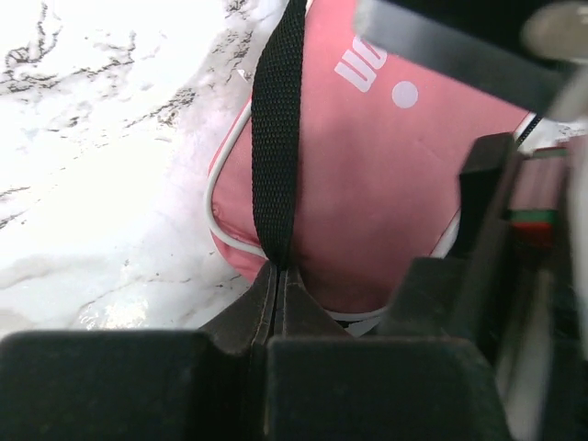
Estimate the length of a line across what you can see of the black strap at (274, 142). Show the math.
True size ≈ 9.5 cm
Edges: (269, 259), (280, 21)
Size in pixels = √((280 − 269)² + (259 − 21)²) = 238 px
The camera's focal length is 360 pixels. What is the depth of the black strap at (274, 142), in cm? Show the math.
Distance = focal length × true size ÷ size in pixels = 360 × 9.5 ÷ 238 = 14.4 cm
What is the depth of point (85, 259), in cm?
15.2
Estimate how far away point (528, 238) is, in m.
0.070
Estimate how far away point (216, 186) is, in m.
0.146
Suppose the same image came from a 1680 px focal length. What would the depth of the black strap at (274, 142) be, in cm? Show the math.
Distance = focal length × true size ÷ size in pixels = 1680 × 9.5 ÷ 238 = 67.1 cm
